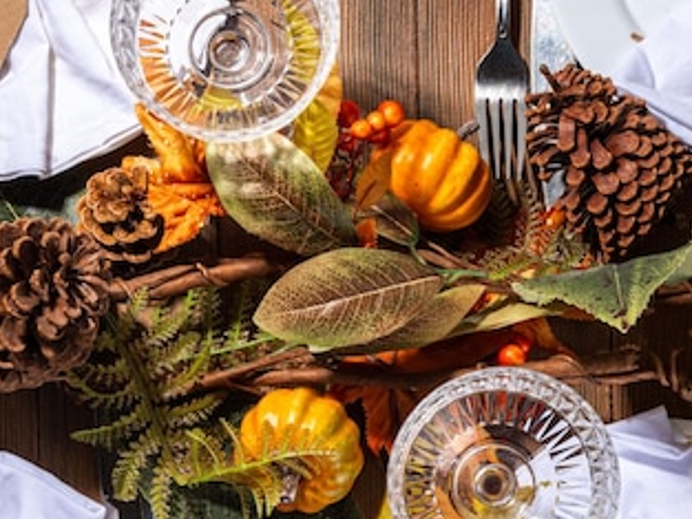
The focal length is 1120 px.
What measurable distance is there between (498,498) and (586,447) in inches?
2.3

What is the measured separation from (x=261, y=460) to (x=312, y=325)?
0.31ft

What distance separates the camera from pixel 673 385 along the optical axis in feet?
2.18

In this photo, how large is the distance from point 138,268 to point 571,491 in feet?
0.96

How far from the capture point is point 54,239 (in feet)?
1.98

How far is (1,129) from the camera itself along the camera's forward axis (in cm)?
70

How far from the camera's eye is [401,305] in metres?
0.63

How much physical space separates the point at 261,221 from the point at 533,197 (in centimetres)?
18

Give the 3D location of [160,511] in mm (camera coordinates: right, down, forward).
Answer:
(-113, 154, 682)

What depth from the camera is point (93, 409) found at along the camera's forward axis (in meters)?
0.73

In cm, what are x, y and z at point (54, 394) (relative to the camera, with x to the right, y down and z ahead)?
(-19, 9, 75)

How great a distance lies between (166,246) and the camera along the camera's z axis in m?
0.68

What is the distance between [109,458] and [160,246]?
5.9 inches

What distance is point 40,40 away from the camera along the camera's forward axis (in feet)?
2.33

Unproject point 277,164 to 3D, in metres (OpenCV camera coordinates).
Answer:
(-0.04, -0.05, 0.64)

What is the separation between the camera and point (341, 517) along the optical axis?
72 cm

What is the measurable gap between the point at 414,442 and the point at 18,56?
34 centimetres

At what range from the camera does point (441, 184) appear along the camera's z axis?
2.22ft
